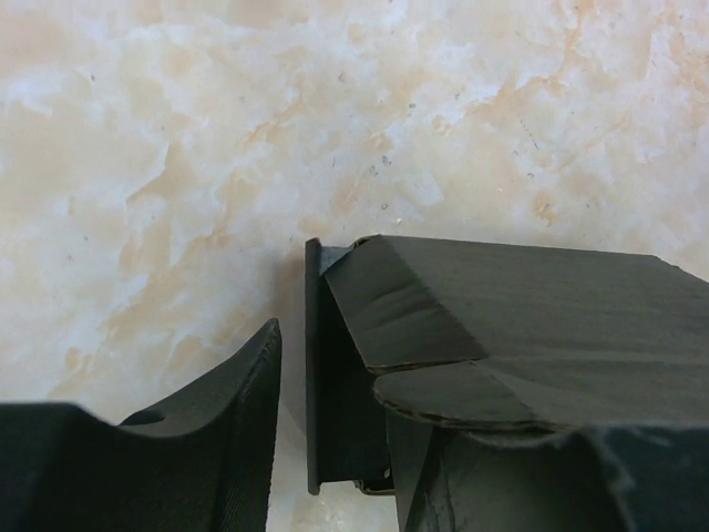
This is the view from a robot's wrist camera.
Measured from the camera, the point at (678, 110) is 0.243 metres away.
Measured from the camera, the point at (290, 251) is 0.179 metres away.
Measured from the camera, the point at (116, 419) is 0.155 metres away.
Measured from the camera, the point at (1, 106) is 0.160 metres away.
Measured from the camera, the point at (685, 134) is 0.241 metres away.
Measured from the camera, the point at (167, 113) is 0.175 metres away.
